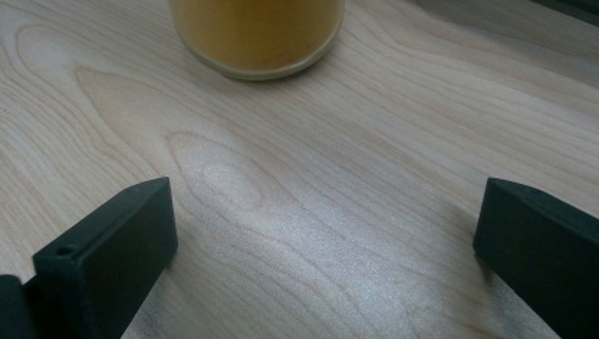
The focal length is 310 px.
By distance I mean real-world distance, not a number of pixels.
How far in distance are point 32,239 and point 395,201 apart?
10.3cm

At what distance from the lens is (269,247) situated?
0.089 m

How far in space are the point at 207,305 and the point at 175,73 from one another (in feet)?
0.268

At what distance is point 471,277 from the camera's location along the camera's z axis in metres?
0.079

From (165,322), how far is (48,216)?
50 mm

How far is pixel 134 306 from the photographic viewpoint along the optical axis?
0.069 m

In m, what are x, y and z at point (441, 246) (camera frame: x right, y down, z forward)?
(0.041, 0.022, 0.089)

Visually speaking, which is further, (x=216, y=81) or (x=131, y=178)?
(x=216, y=81)

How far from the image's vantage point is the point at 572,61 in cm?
11.7

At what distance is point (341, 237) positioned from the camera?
90 mm

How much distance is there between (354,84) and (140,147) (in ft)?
0.252

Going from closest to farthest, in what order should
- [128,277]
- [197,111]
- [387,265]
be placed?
[128,277]
[387,265]
[197,111]

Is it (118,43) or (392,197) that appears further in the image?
(118,43)

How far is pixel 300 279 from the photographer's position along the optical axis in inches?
3.39

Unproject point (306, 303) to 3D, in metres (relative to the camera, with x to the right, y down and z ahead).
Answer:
(0.002, 0.036, 0.083)

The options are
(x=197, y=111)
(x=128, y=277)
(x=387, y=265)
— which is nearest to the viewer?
(x=128, y=277)

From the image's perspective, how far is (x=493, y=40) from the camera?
0.122 metres

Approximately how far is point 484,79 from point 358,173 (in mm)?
61

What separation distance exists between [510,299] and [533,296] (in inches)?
0.58

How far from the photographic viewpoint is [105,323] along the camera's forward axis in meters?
0.060

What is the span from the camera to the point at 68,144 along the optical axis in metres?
0.104

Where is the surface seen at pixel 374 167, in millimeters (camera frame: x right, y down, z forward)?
(24, -1, 100)

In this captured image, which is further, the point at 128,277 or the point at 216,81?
the point at 216,81
